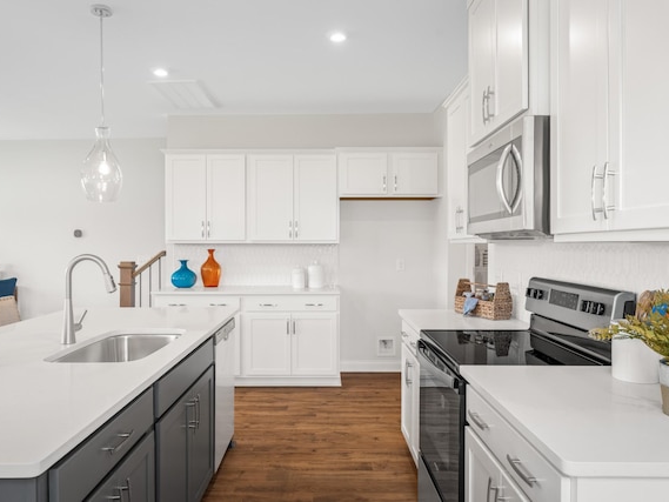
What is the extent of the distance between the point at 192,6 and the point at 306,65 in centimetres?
109

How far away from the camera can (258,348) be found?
456 centimetres

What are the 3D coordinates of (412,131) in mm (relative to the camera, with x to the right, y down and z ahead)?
(789, -1222, 5071)

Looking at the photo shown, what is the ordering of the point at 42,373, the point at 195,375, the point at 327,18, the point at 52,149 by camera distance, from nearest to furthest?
the point at 42,373, the point at 195,375, the point at 327,18, the point at 52,149

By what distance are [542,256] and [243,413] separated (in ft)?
8.39

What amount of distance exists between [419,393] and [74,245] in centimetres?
520

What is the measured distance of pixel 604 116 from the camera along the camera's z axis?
1.44 meters

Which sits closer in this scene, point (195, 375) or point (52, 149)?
point (195, 375)

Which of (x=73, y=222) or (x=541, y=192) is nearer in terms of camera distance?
(x=541, y=192)

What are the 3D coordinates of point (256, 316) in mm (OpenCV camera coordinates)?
(-720, 610, 4564)

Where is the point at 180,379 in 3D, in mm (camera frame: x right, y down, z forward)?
(-633, 526, 2014)

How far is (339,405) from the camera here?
4.10m

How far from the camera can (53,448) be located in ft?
3.41

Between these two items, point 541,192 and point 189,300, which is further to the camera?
point 189,300

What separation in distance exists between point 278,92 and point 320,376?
8.51 feet

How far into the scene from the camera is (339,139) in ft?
16.6

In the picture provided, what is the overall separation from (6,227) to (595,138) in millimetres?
6716

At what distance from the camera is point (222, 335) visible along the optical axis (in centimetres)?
284

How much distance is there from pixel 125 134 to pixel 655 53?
18.9 ft

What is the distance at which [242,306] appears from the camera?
4.56 meters

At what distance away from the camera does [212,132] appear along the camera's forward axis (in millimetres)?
5022

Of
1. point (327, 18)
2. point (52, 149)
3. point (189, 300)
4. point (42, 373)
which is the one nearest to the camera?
point (42, 373)

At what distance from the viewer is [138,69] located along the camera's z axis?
3.72 metres
